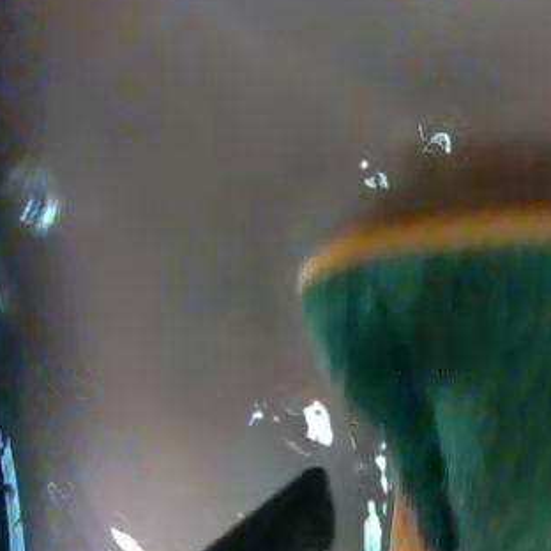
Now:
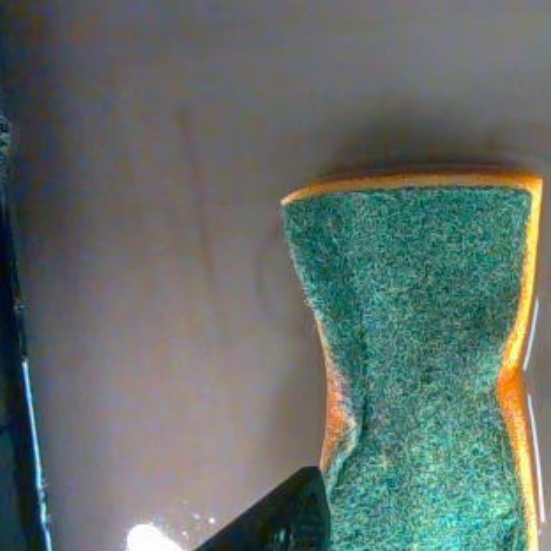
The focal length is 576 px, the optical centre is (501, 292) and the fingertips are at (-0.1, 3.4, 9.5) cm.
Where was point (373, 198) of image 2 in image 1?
[432, 264]
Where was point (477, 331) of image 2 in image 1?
out of view
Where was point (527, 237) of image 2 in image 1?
out of view
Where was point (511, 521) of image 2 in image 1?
out of view
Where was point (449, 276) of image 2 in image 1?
out of view
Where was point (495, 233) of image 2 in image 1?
out of view
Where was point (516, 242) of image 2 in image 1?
out of view
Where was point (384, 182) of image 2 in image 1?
[446, 236]
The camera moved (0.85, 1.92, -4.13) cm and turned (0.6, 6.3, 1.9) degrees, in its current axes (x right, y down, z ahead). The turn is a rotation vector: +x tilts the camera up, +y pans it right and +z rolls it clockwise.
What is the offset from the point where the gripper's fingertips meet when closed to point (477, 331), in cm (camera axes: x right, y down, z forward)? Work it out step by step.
Match in image 1: out of view, so can't triangulate
Depth ≈ 12.6 cm
Right of the camera = (x − centre x) × depth ÷ focal length = (477 − 501) × 12.6 ÷ 576 = -0.5 cm
Down from the camera = (y − centre y) × depth ÷ focal length = (331 − 292) × 12.6 ÷ 576 = 0.9 cm
Offset = (right, down, depth) − fingertips = (-0.5, 0.9, 12.6) − (-0.1, 3.4, 9.5) = (-0.4, -2.5, 3.1) cm
Between the fingers? no
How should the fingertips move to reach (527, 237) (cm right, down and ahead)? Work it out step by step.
Match in image 1: out of view, so can't triangulate
Depth ≈ 12.3 cm
Right of the camera = (x − centre x) × depth ÷ focal length = (527 − 501) × 12.3 ÷ 576 = 0.6 cm
Down from the camera = (y − centre y) × depth ÷ focal length = (237 − 292) × 12.3 ÷ 576 = -1.2 cm
Offset = (right, down, depth) − fingertips = (0.6, -1.2, 12.3) − (-0.1, 3.4, 9.5) = (0.7, -4.6, 2.8) cm
Between the fingers? no
